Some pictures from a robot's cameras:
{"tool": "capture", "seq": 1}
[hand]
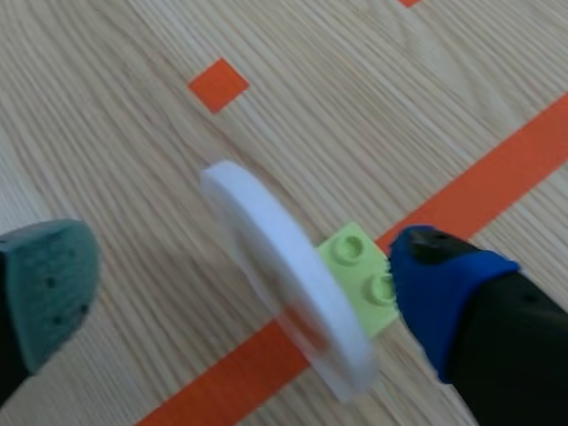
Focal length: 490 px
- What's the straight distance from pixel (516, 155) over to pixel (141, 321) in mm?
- 148 mm
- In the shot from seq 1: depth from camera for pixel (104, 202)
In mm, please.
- 189 mm
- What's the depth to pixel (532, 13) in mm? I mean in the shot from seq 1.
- 198 mm
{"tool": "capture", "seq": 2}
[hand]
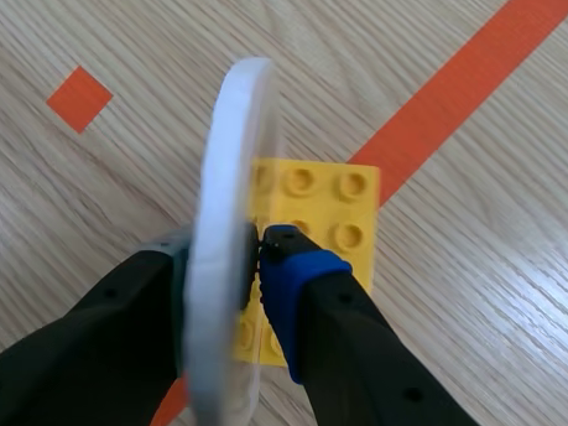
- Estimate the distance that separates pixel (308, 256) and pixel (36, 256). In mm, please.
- 122 mm
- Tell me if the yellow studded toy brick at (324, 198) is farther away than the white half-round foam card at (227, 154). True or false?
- True
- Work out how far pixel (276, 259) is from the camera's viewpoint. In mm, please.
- 104 mm
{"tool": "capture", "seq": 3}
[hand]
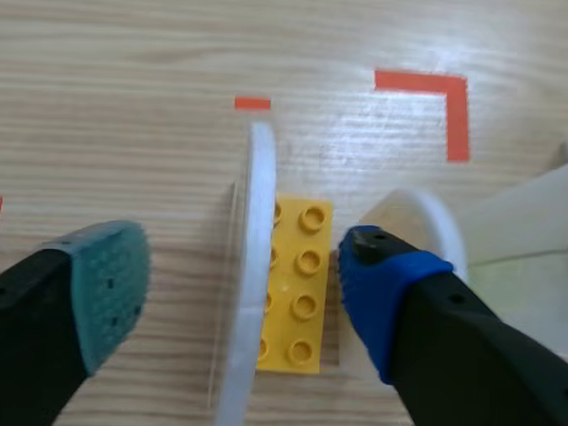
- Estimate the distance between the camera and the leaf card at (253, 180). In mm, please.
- 117 mm
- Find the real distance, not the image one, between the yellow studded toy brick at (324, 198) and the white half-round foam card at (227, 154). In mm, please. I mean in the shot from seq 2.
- 46 mm
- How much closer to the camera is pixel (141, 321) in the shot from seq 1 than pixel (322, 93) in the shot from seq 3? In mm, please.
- 55 mm
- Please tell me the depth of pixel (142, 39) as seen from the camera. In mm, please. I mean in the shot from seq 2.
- 191 mm
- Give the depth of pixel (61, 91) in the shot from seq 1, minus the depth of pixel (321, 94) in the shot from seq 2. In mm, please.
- 31 mm
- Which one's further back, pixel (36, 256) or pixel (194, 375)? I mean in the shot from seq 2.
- Pixel (36, 256)
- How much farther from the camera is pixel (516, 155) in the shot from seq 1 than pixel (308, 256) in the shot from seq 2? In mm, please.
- 77 mm
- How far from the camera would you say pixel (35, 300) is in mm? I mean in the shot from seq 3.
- 97 mm
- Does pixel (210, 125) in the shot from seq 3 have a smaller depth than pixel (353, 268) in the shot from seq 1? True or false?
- False
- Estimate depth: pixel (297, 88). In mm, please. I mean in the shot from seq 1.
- 198 mm
